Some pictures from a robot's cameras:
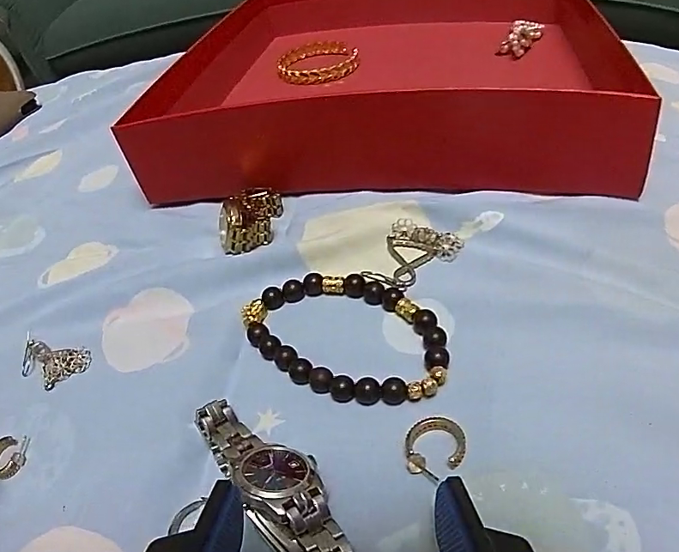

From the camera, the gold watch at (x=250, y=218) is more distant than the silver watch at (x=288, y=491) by 3.5 inches.
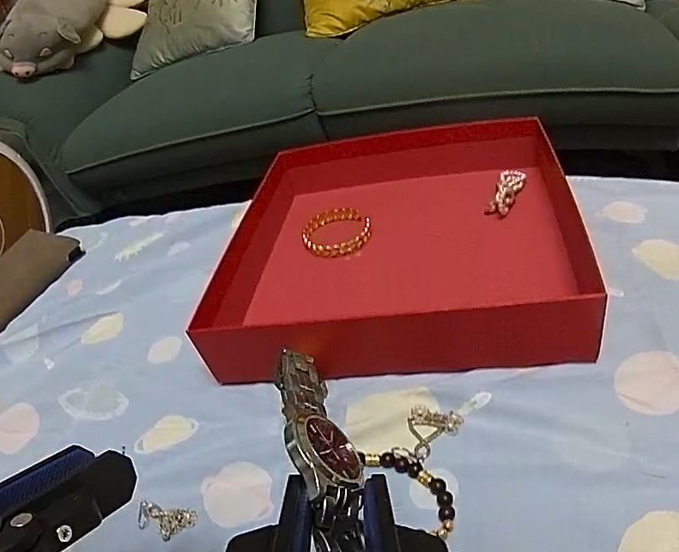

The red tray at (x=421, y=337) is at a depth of 11.0 inches.
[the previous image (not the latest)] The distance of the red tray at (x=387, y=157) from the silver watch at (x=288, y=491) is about 5.5 inches.
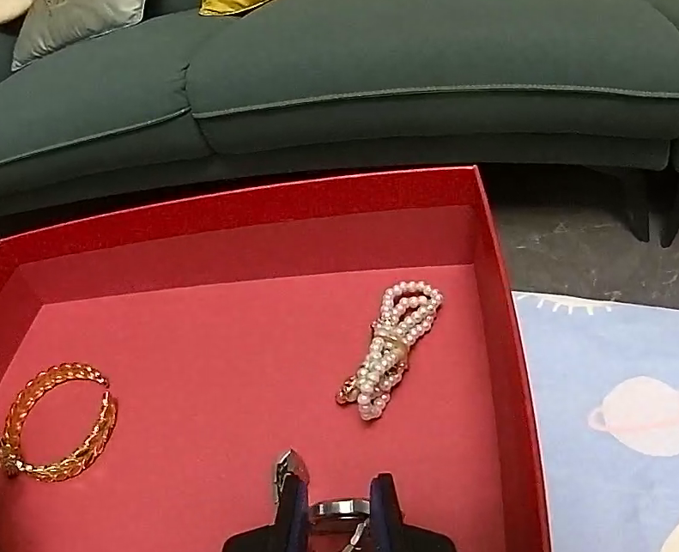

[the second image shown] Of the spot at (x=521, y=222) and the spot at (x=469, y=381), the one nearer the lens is the spot at (x=469, y=381).
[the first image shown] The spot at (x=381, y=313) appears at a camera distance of 7.2 inches.
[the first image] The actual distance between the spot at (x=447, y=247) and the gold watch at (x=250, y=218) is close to 3.3 inches.
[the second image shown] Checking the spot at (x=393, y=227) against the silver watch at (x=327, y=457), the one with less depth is the silver watch at (x=327, y=457).
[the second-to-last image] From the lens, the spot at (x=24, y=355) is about 17.0 inches away.
